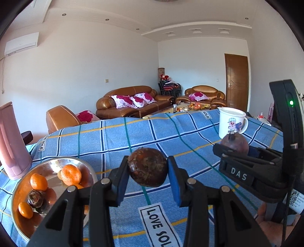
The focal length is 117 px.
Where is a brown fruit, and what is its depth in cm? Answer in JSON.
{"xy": [147, 166], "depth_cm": 10.1}
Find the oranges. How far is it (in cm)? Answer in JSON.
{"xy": [71, 174], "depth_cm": 18.4}
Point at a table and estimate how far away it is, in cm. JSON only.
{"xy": [133, 132], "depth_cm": 35.0}
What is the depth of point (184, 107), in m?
2.046
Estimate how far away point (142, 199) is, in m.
0.172
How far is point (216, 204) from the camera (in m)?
0.060
